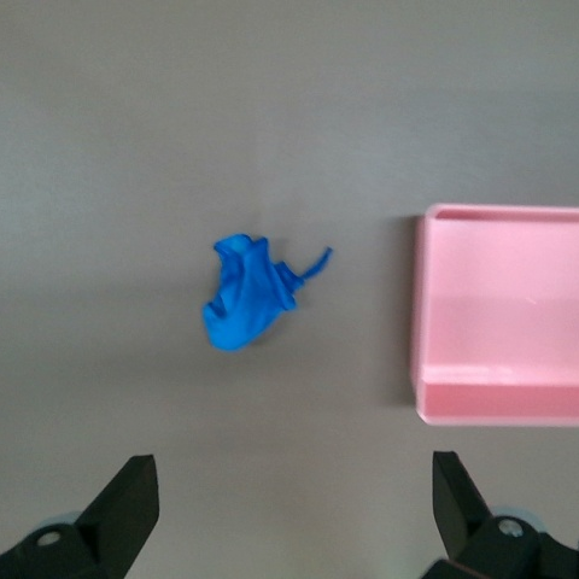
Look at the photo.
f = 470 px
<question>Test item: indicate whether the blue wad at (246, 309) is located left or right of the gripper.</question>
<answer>From what I can see, left.</answer>
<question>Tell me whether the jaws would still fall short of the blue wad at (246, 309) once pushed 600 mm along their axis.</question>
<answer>No.</answer>
